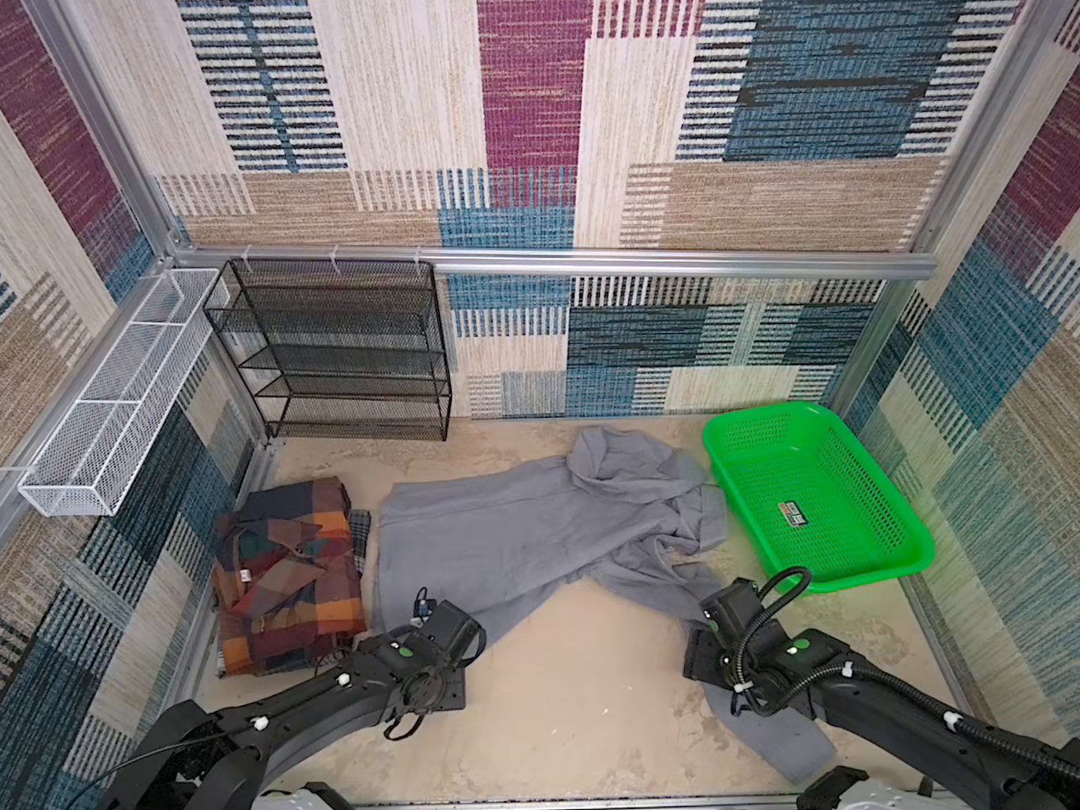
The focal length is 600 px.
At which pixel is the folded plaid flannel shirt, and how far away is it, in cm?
(289, 558), 91.7 cm
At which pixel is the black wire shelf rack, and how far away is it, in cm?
(321, 350), 113.2 cm
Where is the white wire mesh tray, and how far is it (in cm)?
(94, 458), 72.0 cm
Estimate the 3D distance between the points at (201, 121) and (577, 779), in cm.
103.2
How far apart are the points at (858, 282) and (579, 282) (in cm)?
48.9
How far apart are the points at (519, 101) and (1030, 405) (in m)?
0.788
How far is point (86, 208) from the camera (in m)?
0.789
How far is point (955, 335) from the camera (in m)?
0.920
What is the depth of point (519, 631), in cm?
95.2
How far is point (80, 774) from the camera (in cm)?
75.8
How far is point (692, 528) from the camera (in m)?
1.008
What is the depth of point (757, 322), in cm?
111.3
